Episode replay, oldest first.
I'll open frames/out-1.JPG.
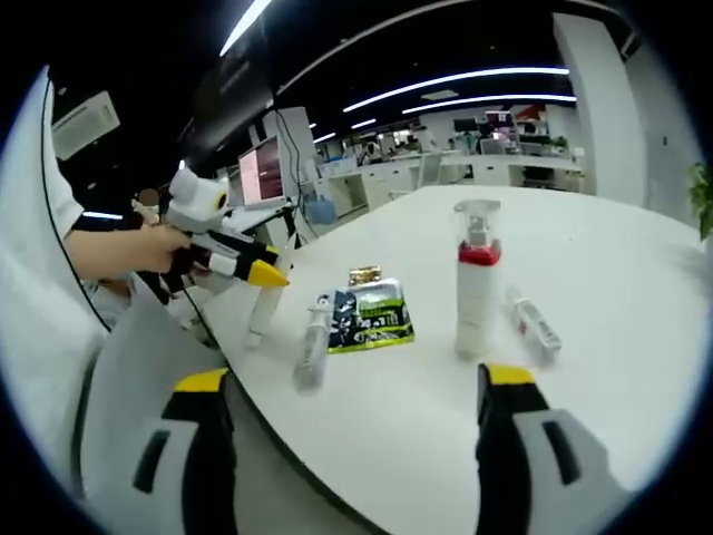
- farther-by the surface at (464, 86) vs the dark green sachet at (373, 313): 3.348 m
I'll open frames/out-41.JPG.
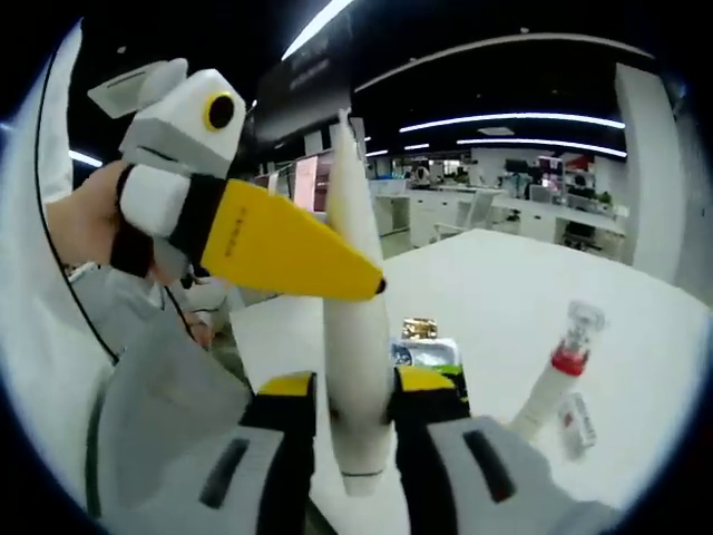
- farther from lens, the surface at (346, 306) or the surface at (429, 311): the surface at (429, 311)
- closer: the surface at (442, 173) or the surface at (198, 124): the surface at (198, 124)
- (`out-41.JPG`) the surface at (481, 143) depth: 4.477 m
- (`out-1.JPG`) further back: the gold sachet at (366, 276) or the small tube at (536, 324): the gold sachet
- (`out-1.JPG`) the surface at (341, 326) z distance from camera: 0.333 m
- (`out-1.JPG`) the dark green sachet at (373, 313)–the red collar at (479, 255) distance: 0.199 m
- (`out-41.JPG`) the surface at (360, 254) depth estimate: 0.070 m
